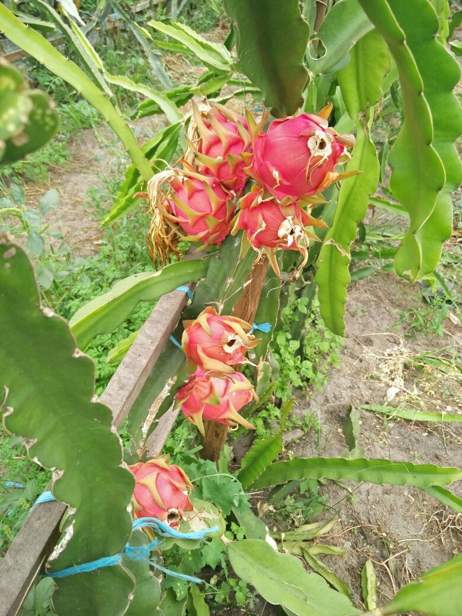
Could you figure out which of the blue plastic tie at pixel 138,551 and the wooden stake at pixel 248,315 is farther away?
The wooden stake
How much farther away does the weathered wooden plank at pixel 143,355 sit than the pink dragon fruit at pixel 298,156?
~0.139 meters
How far from the camera would you say pixel 161,215 is?
~0.891 meters
Which of pixel 315,10 and pixel 397,502 is at the greater distance from the camera?
Pixel 397,502
What's the straight distance from the weathered wooden plank at pixel 143,355 over to pixel 397,502?
~0.942 meters
Where along the depth axis is pixel 225,245, counting from the camera?
~0.905 meters
